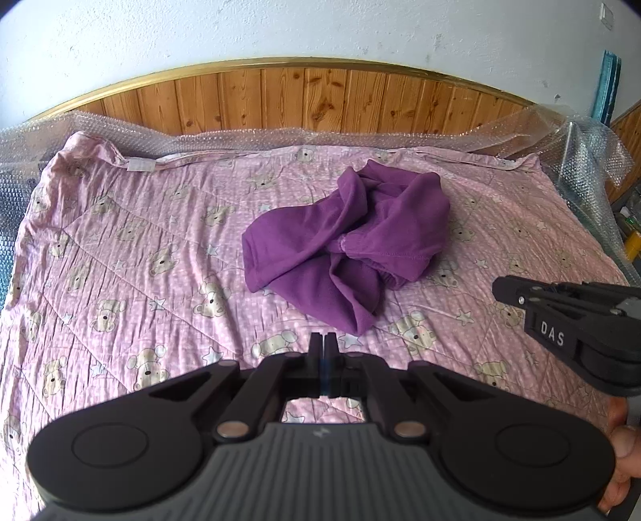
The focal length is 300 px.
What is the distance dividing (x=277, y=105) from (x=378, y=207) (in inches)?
13.78

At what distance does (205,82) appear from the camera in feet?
1.600

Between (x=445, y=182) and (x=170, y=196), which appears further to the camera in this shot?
(x=445, y=182)

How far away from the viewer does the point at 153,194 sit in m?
0.526

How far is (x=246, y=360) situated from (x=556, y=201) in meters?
0.894

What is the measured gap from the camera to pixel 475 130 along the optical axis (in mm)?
644

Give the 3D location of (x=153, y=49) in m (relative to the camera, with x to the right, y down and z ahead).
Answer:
(-0.342, -0.451, 0.402)

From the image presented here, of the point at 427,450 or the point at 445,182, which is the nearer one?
the point at 427,450

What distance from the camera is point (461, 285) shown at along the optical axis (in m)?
0.434

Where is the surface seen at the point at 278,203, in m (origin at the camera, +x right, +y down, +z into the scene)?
(-0.082, -0.127, 0.529)

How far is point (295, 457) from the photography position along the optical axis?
5.2 cm

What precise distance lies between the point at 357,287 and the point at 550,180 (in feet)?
2.605

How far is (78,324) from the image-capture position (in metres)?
0.332

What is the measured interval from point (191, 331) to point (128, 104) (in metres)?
0.517

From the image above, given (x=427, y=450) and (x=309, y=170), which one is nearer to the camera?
(x=427, y=450)

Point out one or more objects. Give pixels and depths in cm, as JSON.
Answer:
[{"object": "pink bear-print quilt", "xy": [119, 261], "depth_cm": 41.6}, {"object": "white wall", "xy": [280, 28], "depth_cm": 44.0}, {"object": "crumpled purple garment", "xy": [344, 240], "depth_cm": 38.2}, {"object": "wooden headboard", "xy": [320, 95], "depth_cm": 56.7}]

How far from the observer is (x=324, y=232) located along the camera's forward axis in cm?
39.4

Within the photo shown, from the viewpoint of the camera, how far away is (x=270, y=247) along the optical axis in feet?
1.395
